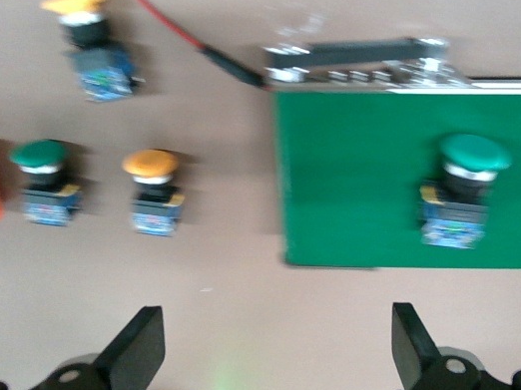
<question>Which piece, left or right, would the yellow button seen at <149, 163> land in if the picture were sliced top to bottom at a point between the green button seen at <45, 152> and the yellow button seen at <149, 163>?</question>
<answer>right</answer>
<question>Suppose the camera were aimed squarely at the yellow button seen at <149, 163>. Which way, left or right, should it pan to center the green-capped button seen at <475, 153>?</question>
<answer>right</answer>
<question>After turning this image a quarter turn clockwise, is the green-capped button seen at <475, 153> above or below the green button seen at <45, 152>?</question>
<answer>below</answer>
